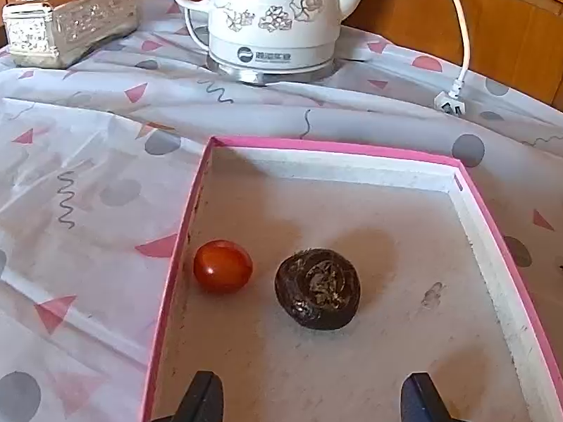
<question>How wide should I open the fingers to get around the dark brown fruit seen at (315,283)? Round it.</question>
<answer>approx. 4 cm</answer>
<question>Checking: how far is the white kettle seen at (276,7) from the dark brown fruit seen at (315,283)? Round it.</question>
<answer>approx. 31 cm</answer>
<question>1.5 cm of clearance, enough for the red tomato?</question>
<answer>no</answer>
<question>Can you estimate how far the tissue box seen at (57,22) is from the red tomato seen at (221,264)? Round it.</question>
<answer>approx. 44 cm</answer>
